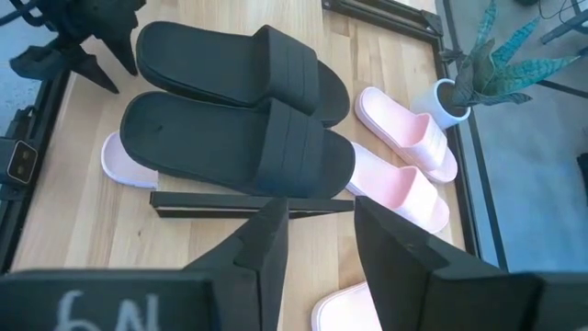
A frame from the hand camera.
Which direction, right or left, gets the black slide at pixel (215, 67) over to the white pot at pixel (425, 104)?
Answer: Right.
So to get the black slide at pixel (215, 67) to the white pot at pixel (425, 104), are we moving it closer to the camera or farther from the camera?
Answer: Farther.
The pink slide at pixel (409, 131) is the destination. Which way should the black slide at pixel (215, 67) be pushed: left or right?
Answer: Right.
